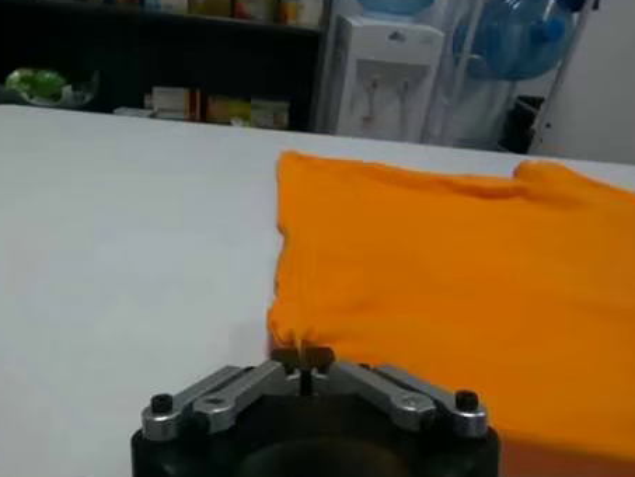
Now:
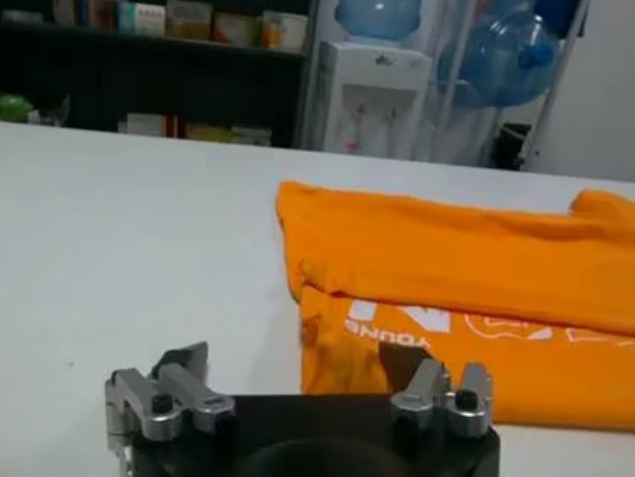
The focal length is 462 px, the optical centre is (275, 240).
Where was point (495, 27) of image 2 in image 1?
[509, 1]
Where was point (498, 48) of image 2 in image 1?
[511, 22]
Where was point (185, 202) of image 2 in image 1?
[210, 181]
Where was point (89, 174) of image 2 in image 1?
[132, 157]
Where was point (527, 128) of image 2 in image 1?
[540, 101]
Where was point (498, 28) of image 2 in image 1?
[512, 2]
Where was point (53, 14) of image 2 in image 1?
out of view
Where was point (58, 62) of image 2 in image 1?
[87, 38]
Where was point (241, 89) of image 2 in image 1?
[261, 63]
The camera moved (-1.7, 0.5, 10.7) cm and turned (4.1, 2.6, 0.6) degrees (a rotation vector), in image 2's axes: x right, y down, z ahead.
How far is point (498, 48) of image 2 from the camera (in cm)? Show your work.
Match in image 1: (511, 22)
Lens distortion: small
With the camera's turn undone = (511, 22) rotated by (-4.1, -2.6, -0.6) degrees = (477, 63)
Shift in x = 477 - 498 = -21 px
Pixels from centre = 477 - 275 = 202 px
Depth = (focal length · move right - pixels from centre · move ahead) / shift = (462 · (-1.7) - 202 · 10.7) / (-21) = (-785.4 - 2161.4) / (-21) = -2946.8 / (-21) = 140.3 cm
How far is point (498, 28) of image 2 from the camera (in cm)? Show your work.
Match in image 1: (512, 2)
Lens distortion: small
With the camera's turn undone = (512, 2) rotated by (-4.1, -2.6, -0.6) degrees = (477, 45)
Shift in x = 477 - 498 = -21 px
Pixels from centre = 477 - 275 = 202 px
Depth = (focal length · move right - pixels from centre · move ahead) / shift = (462 · (-1.7) - 202 · 10.7) / (-21) = (-785.4 - 2161.4) / (-21) = -2946.8 / (-21) = 140.3 cm
